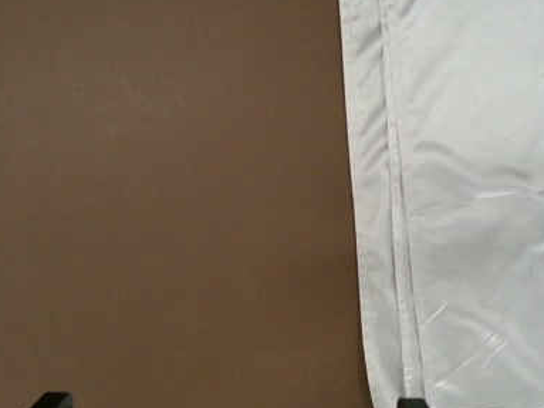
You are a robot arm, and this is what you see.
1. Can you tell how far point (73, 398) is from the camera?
about 25.1 inches
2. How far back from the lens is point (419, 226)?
about 23.8 inches
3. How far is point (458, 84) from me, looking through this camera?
about 23.0 inches
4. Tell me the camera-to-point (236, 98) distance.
about 23.2 inches
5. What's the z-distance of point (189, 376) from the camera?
about 24.9 inches
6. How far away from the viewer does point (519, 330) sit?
about 24.5 inches
